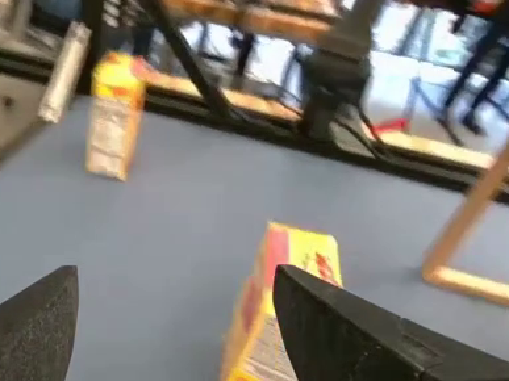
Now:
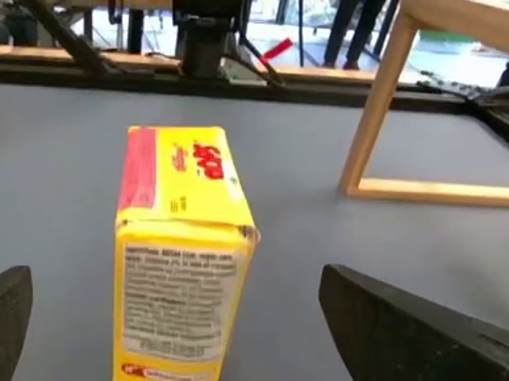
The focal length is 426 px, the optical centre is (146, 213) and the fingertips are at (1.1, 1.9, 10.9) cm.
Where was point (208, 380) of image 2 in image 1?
out of view
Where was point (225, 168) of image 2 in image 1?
[334, 273]
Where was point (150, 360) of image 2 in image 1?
[256, 380]
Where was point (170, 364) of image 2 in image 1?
out of view
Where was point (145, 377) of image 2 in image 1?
out of view
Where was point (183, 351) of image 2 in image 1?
[279, 380]
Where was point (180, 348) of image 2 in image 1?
[277, 378]
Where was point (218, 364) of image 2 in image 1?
out of view
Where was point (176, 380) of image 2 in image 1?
out of view
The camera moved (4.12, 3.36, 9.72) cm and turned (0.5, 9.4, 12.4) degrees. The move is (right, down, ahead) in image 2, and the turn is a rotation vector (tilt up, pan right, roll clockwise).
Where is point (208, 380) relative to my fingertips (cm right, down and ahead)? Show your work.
Same point in image 1: out of view, so can't triangulate
Estimated depth ≈ 16.1 cm
Right of the camera = (x - centre x) × depth / focal length = (208 - 146) × 16.1 / 426 = 2.3 cm
Down from the camera = (y - centre y) × depth / focal length = (380 - 213) × 16.1 / 426 = 6.3 cm
Offset = (right, down, depth) - fingertips = (2.3, 6.3, 16.1) - (1.1, 1.9, 10.9) = (1.2, 4.4, 5.2) cm
Is that point where the fingertips would close? no
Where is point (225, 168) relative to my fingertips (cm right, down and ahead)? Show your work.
Same point in image 1: (334, 273)
Lens distortion: small
With the camera's turn undone = (334, 273) rotated by (-0.5, -9.4, -12.4) degrees = (264, 241)
Parallax in y = 241 - 168 = 73 px
Pixels from centre = 241 - 213 = 28 px
Depth = (focal length × move down - pixels from centre × move ahead) / parallax = (426 × 3.36 - 28 × 9.72) / 73 = (1431.36 - 272.16) / 73 = 1159.2 / 73 = 15.9 cm
Right of the camera = (x - centre x) × depth / focal length = (225 - 146) × 15.9 / 426 = 2.9 cm
Down from the camera = (y - centre y) × depth / focal length = (168 - 213) × 15.9 / 426 = -1.7 cm
Offset = (right, down, depth) - fingertips = (2.9, -1.7, 15.9) - (1.1, 1.9, 10.9) = (1.8, -3.6, 5.0) cm
Is that point where the fingertips would close? no
